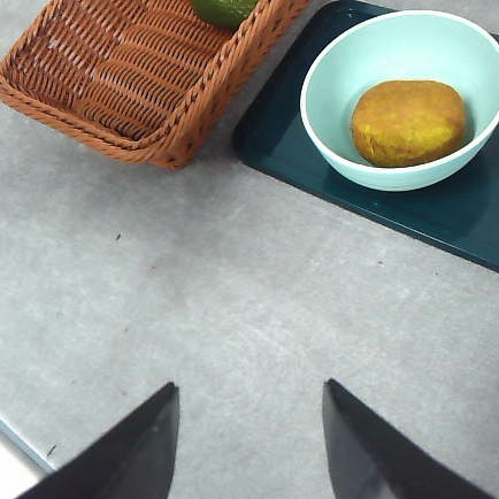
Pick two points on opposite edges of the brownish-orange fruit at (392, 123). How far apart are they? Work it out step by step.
True size ≈ 6.7 cm
Opposite edges: (351, 123), (465, 123)
Size in pixels = 465 − 351 = 114 px
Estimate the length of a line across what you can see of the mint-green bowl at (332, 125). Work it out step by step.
True size ≈ 12.0 cm
Opposite edges: (334, 168), (477, 25)
Size in pixels = √((477 − 334)² + (168 − 25)²) = 202 px
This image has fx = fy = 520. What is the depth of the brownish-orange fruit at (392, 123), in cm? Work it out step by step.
Distance = focal length × true size / size in pixels = 520 × 6.7 / 114 = 30.6 cm
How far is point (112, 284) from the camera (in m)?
0.39
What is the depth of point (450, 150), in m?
0.31
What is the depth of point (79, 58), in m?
0.46
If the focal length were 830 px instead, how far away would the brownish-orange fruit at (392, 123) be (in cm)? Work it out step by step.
Distance = focal length × true size / size in pixels = 830 × 6.7 / 114 = 48.8 cm
